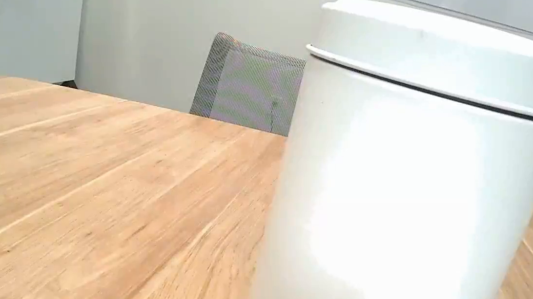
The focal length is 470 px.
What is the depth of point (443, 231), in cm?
24.8
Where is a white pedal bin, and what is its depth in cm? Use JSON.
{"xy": [415, 225], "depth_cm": 24.9}
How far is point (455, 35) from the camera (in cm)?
21.6
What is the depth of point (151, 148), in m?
0.768
